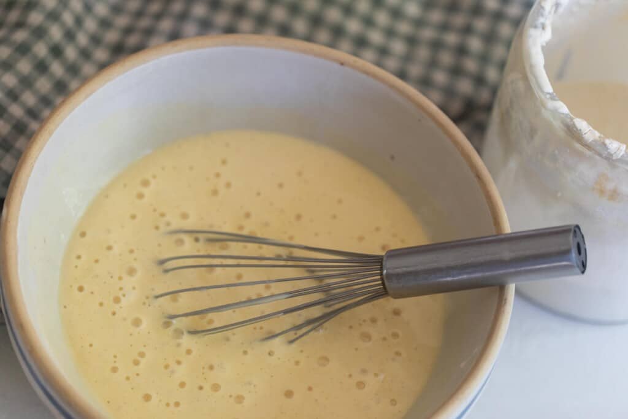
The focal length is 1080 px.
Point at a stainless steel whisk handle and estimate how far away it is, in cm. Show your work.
Pixel: (484, 261)
Endpoints: (382, 276), (585, 247)
Span in the image = √((585 − 382)² + (276 − 247)²) = 205 px
Actual span ≈ 9.5 cm
Distance from the camera = focal length × actual span ÷ span in the image = 1080 × 9.5 ÷ 205 = 50.0 cm
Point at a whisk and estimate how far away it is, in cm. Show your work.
Pixel: (384, 272)
Endpoints: (157, 297), (584, 253)
Span in the image = √((584 − 157)² + (297 − 253)²) = 429 px
Actual span ≈ 20.4 cm
Distance from the camera = focal length × actual span ÷ span in the image = 1080 × 20.4 ÷ 429 = 51.4 cm
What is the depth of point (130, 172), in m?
0.63
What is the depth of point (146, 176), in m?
0.63
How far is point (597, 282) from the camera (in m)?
0.57
